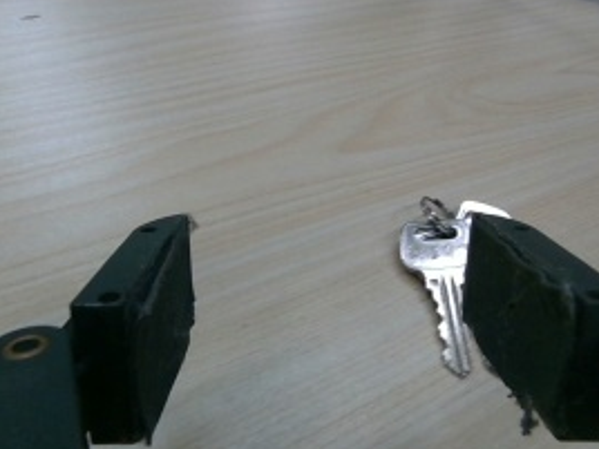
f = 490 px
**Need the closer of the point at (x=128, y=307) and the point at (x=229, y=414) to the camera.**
The point at (x=128, y=307)

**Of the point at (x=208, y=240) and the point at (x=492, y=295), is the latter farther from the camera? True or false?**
False

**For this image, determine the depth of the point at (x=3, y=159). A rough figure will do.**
7 in

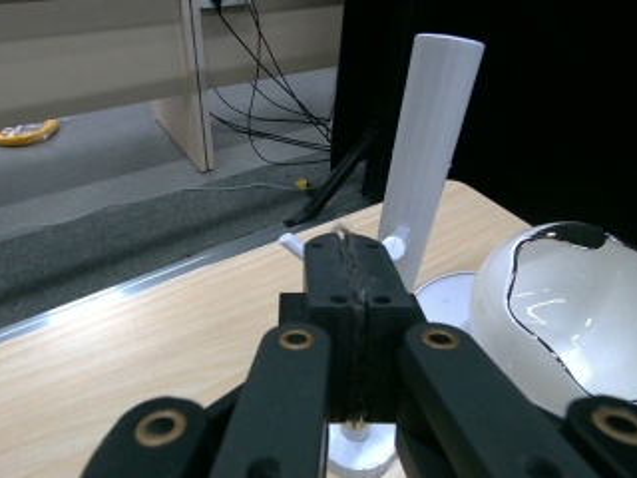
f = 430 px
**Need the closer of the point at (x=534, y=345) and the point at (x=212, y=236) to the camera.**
The point at (x=534, y=345)

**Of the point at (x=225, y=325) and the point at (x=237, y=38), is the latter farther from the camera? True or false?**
True

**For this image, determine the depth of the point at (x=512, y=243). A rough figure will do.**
12 in

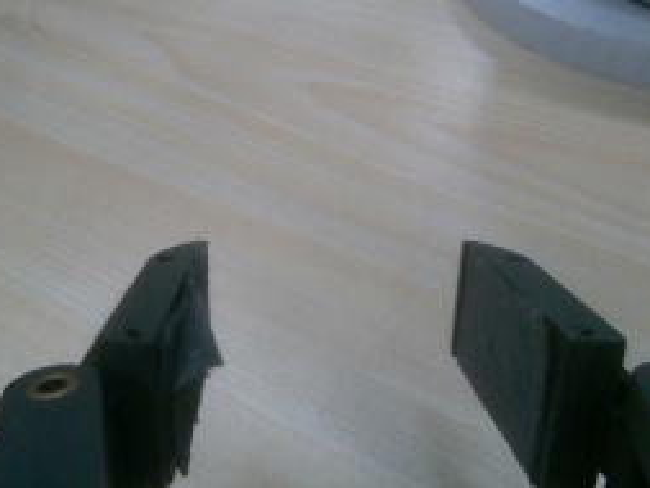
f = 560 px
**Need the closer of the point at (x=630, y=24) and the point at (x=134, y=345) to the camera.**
The point at (x=134, y=345)

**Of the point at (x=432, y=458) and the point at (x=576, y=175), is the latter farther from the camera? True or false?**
True

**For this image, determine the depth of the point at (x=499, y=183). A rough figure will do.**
7 in

